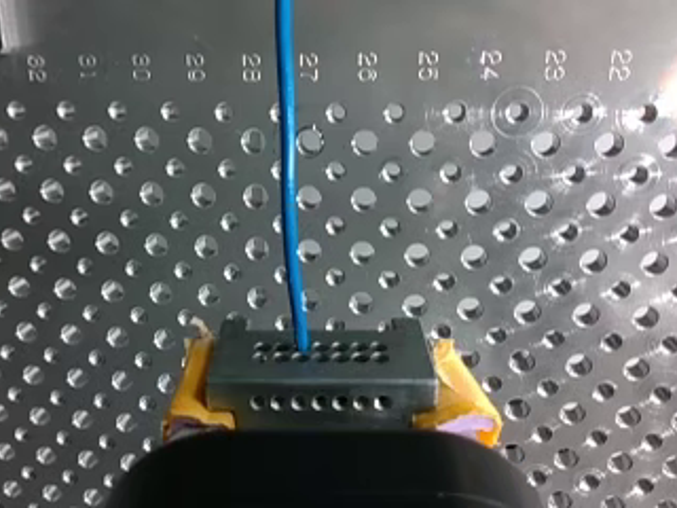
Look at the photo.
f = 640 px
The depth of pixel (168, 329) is 25.4 centimeters.
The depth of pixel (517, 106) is 21.7 centimeters.
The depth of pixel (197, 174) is 23.4 centimeters.
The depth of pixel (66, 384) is 26.7 centimeters.
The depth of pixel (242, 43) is 21.9 centimeters.
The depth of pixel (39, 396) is 27.0 centimeters.
